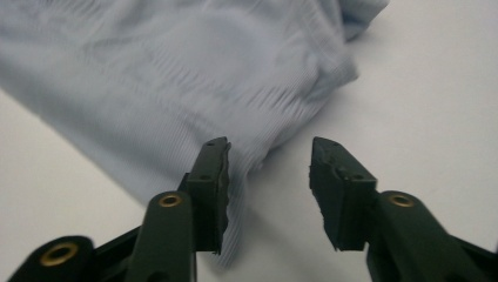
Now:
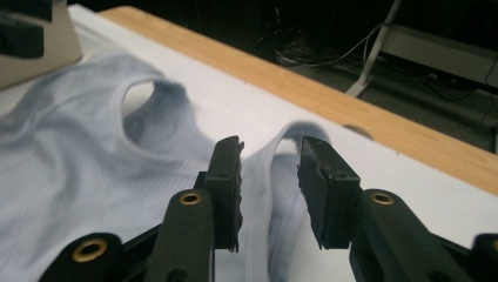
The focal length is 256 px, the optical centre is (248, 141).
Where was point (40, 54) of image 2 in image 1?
out of view
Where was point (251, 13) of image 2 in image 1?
out of view
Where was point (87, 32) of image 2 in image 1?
out of view
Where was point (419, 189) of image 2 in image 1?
out of view
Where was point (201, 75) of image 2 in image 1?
out of view
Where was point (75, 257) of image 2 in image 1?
on the gripper
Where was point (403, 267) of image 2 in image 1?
on the gripper
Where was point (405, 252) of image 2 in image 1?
on the gripper
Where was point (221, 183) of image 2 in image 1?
on the gripper
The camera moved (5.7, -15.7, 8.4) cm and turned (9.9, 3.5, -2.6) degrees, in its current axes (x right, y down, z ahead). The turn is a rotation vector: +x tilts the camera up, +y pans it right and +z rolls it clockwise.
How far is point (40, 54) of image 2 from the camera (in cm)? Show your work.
Match in image 1: out of view, so can't triangulate
Depth ≈ 17.0 cm
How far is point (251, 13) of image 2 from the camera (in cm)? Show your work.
Match in image 1: out of view, so can't triangulate
Depth ≈ 142.2 cm
